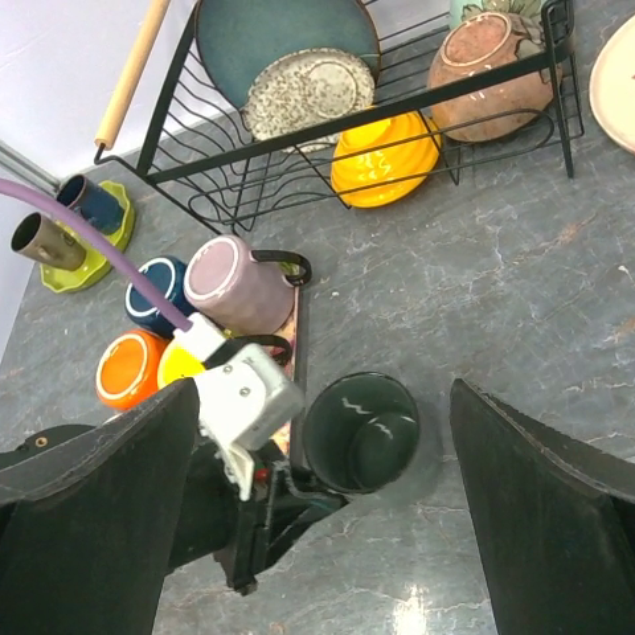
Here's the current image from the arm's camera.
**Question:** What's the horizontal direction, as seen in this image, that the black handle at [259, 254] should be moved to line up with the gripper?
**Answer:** Right

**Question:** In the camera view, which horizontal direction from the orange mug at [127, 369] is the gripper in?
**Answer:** Right

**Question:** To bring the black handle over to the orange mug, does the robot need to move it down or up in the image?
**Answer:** Down

